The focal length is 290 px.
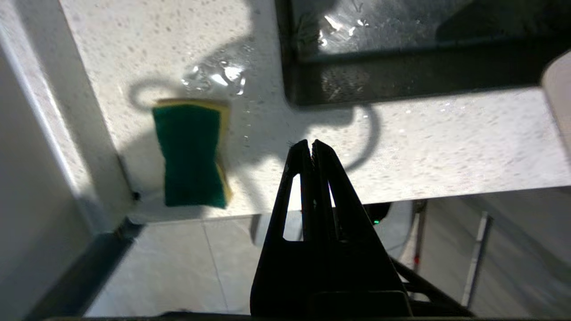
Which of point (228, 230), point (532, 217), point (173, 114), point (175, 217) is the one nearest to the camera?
point (173, 114)

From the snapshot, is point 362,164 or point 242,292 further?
point 242,292

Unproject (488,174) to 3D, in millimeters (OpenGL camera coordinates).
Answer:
(202, -10, -287)

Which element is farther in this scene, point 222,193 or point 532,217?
point 532,217

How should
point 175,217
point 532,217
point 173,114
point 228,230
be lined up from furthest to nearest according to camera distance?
point 228,230 → point 532,217 → point 175,217 → point 173,114

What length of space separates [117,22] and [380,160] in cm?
25.3

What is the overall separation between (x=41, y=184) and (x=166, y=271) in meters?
1.588

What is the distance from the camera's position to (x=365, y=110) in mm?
260

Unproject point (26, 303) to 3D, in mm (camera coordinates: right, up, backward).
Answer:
(-167, -90, -186)

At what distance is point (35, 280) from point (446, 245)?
1.165 meters

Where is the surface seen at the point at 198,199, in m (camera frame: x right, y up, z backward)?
(-0.081, -0.032, -0.267)

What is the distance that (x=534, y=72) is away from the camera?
0.822ft

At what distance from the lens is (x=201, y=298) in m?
1.666

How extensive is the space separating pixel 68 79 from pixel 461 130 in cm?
33.7

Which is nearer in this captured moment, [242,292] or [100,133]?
[100,133]

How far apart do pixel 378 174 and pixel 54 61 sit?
0.926 feet

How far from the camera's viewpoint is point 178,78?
24.7 centimetres

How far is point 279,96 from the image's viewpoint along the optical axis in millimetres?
255

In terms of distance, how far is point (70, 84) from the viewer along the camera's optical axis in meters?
0.225

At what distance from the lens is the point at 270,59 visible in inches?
9.58

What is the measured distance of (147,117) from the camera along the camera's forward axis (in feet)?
0.851

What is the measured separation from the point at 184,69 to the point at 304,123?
11.2 centimetres

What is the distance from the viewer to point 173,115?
0.235 meters
